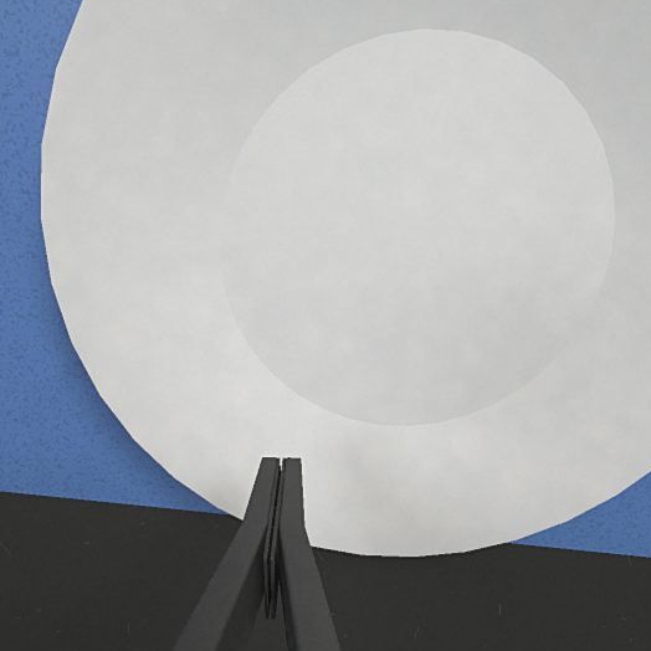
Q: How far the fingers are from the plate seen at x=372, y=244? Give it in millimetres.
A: 95 mm
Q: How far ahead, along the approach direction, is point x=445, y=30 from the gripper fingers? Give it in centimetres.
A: 7 cm
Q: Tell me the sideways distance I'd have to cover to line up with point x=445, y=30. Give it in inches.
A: 2 in to the right
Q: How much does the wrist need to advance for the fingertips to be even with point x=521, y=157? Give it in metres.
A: 0.07 m
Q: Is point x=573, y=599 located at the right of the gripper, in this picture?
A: yes
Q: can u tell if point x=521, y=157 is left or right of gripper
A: right
